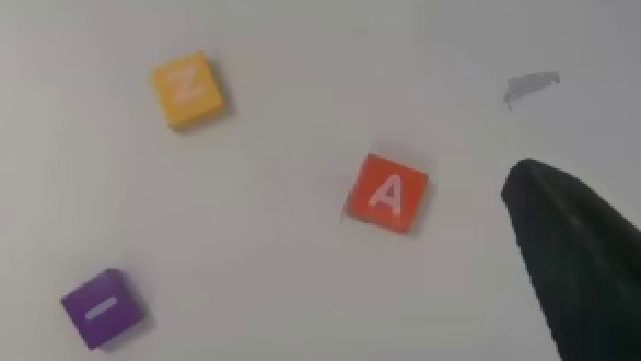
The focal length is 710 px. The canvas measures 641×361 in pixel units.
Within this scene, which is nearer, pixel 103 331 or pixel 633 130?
pixel 103 331

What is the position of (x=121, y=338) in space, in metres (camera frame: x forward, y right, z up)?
(0.343, -0.100, -0.079)

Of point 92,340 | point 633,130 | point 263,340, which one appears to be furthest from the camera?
point 633,130

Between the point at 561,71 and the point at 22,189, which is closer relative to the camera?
the point at 22,189

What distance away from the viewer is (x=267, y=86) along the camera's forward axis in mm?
365

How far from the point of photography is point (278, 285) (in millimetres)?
353

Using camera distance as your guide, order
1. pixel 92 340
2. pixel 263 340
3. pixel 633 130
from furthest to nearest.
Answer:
pixel 633 130 > pixel 263 340 > pixel 92 340

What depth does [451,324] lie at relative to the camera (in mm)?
357

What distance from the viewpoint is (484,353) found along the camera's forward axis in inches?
14.03

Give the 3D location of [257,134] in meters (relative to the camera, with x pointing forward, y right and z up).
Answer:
(0.362, -0.033, 0.023)

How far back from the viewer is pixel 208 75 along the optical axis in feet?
1.138

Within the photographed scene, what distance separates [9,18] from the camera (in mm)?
360

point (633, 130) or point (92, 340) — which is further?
point (633, 130)

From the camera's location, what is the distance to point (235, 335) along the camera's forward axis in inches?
13.70

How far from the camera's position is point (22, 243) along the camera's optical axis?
34.5 centimetres

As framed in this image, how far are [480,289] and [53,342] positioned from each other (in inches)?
8.36

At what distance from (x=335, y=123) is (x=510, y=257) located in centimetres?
10.6

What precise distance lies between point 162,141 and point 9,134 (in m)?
0.082

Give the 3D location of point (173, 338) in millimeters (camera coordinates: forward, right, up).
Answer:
(345, -73, -79)

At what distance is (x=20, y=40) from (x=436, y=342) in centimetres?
26.2

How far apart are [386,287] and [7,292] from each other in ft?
0.627

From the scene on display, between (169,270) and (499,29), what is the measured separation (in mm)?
204

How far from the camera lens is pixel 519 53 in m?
0.377
